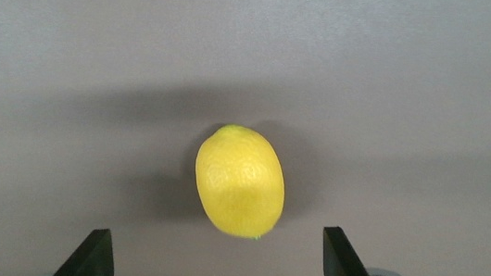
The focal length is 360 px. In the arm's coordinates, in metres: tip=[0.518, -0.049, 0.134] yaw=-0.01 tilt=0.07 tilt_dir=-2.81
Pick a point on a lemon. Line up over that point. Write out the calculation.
Lemon: at (238, 168)
Where the gripper would land: (233, 172)
Error right in the image ≈ 0.004 m
Error up in the image ≈ 0.003 m
Image right, in the arm's axes = (cos(yaw), sin(yaw)) = (cos(-0.01), sin(-0.01)) = (1.000, -0.010)
Image up, in the arm's axes = (-sin(yaw), cos(yaw)) = (0.010, 1.000)
Move = error right × image right + error up × image up = 0.004 × (1.000, -0.010) + 0.003 × (0.010, 1.000) = (0.004, 0.003) m
Target = tip + move = (0.518, -0.049) + (0.004, 0.003) = (0.522, -0.046) m
Length of the move = √(0.004² + 0.003²) = 0.005 m
Lined up before the move (within 0.02 m)? 0.005 < 0.02, so yes
